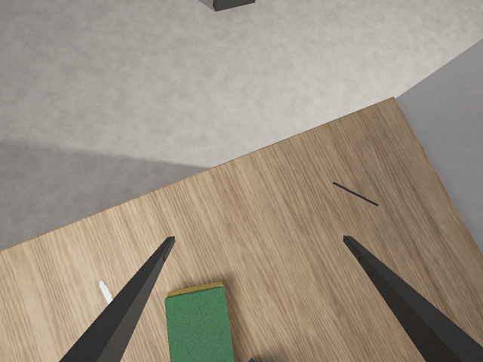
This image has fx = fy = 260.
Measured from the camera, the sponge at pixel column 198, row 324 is 0.277 meters away.
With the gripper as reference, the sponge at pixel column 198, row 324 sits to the left.
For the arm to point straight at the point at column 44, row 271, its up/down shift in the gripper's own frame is 0.101 meters down.
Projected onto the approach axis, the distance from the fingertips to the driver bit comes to 0.218 meters.
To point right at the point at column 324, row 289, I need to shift 0.101 meters right and 0.158 meters down.
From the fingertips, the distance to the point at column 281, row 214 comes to 0.203 meters.
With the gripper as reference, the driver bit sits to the right.
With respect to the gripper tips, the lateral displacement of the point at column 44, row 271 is 0.234 meters left.
